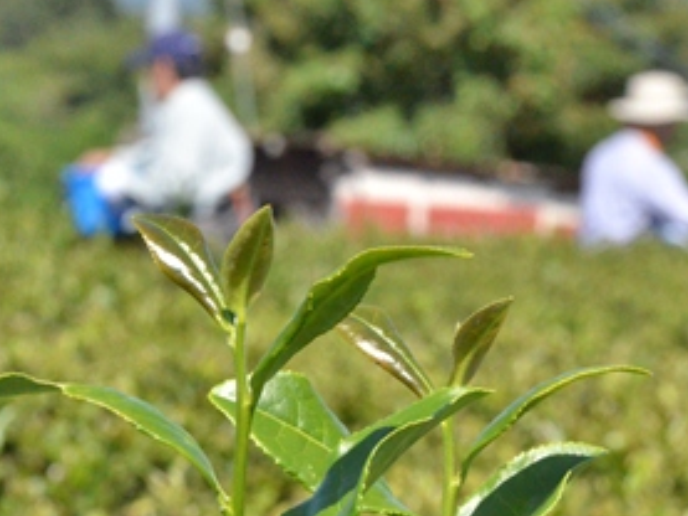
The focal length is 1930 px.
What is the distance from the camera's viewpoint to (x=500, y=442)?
3.47 meters

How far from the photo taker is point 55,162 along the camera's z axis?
42.3 metres

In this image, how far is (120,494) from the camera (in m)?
3.34

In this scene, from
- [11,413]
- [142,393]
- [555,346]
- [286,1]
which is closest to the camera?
[11,413]

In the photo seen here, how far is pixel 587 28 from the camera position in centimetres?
3357

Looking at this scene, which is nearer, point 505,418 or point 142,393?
point 505,418

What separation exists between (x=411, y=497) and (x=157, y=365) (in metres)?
0.98

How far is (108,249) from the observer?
6348mm

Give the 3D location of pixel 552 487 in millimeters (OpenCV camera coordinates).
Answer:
(126, 139, 1168)

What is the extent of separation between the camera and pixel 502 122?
31794 millimetres

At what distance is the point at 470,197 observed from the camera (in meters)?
21.8

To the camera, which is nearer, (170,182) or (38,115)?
(170,182)

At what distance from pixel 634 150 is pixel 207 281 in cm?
806

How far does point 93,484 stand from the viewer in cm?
322

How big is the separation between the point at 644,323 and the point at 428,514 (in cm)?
298

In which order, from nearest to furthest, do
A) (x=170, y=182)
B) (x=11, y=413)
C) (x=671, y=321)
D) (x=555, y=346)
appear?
(x=11, y=413), (x=555, y=346), (x=671, y=321), (x=170, y=182)

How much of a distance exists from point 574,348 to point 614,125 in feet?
90.1

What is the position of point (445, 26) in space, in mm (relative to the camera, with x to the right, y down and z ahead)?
(1638, -3744, 31290)

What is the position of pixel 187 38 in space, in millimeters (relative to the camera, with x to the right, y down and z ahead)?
(-578, -811, 7116)

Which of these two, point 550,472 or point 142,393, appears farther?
point 142,393

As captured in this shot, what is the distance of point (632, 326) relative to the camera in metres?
5.92

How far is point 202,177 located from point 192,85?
40 cm

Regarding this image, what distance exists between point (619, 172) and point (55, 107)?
58.1 meters
